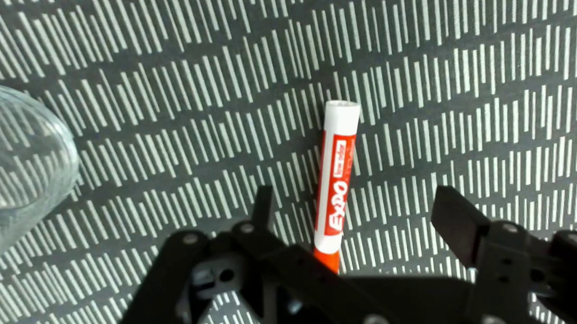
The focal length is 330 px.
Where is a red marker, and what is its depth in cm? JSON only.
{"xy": [343, 110], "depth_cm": 17.2}
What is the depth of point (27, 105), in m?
0.172
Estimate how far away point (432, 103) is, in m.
0.192
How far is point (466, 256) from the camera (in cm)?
13.2
